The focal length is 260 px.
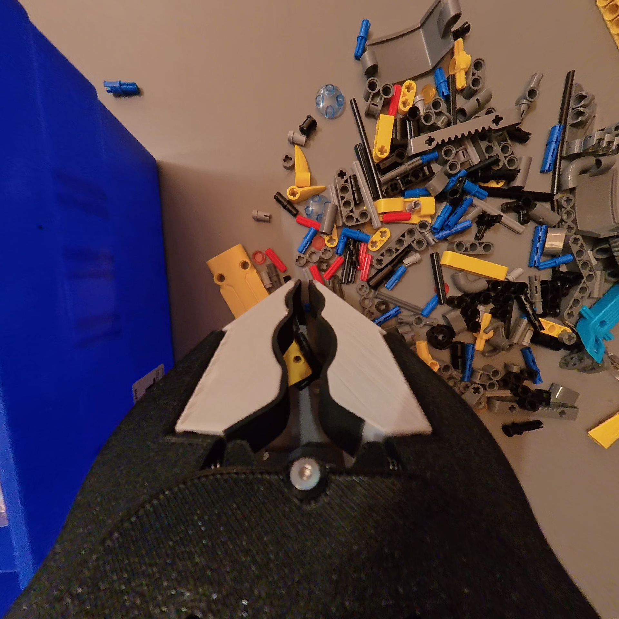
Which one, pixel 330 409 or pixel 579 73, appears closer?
pixel 330 409

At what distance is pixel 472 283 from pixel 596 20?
0.518ft

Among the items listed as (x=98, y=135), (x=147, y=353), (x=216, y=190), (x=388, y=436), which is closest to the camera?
(x=388, y=436)

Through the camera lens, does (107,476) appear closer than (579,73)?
Yes

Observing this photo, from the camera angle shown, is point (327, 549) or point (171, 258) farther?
point (171, 258)

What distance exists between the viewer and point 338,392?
0.07m

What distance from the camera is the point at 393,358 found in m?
0.09

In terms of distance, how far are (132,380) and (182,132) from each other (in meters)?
0.14

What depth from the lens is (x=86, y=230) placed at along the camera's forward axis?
3.55 inches

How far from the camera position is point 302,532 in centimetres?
4.4

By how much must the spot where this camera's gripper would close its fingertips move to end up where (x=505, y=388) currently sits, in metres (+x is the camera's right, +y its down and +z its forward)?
(0.124, 0.064, 0.012)

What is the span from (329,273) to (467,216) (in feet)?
0.28

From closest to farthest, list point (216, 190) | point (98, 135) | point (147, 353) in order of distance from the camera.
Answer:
1. point (98, 135)
2. point (147, 353)
3. point (216, 190)

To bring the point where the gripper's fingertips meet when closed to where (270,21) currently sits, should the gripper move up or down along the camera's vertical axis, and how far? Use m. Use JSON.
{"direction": "up", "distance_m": 0.142}

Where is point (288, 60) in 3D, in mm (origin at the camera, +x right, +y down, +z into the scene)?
(-12, -138, 144)

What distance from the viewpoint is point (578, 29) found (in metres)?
0.14

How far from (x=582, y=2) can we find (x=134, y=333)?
29.3cm

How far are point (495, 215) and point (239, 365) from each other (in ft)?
0.51

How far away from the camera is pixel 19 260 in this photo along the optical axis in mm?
66

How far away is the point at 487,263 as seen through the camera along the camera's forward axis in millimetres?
152

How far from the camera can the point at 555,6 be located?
0.469 ft

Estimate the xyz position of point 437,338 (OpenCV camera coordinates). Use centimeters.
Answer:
(8.0, 1.8, 16.2)

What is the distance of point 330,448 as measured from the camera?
0.17m

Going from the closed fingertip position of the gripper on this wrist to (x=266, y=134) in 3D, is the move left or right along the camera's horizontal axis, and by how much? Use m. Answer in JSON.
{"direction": "left", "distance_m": 0.024}

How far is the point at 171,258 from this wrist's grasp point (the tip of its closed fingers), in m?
0.09

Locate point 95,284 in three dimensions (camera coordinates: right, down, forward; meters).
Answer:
(-0.078, -0.009, 0.094)

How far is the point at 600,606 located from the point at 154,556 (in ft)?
1.10
